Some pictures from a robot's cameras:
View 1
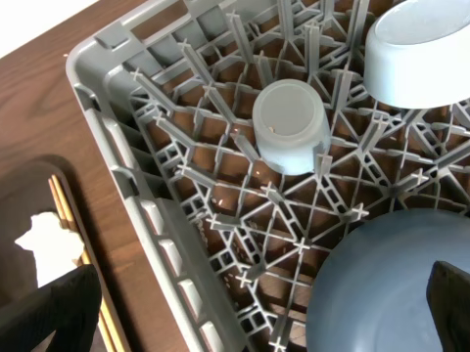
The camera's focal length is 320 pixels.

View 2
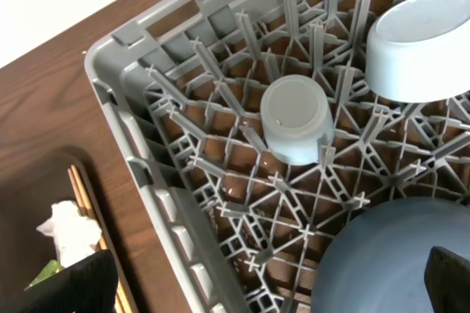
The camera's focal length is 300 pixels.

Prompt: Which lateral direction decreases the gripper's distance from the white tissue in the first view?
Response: Left.

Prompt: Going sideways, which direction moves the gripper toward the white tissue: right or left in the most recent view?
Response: Left.

